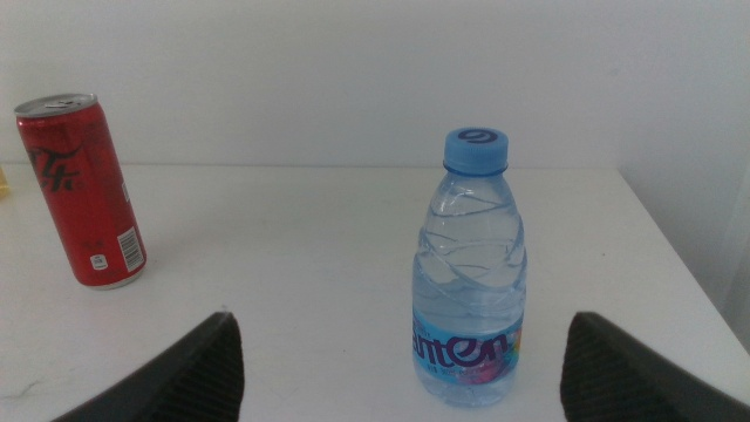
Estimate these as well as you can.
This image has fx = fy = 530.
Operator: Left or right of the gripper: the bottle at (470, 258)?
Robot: right
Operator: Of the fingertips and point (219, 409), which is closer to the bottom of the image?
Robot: point (219, 409)
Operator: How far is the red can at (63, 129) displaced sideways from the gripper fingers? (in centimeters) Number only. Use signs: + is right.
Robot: -22.5
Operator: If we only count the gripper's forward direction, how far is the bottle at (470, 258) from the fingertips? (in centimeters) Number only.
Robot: 14.0
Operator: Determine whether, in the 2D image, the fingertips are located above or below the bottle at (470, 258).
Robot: below
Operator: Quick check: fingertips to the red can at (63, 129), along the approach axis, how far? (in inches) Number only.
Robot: 10.5
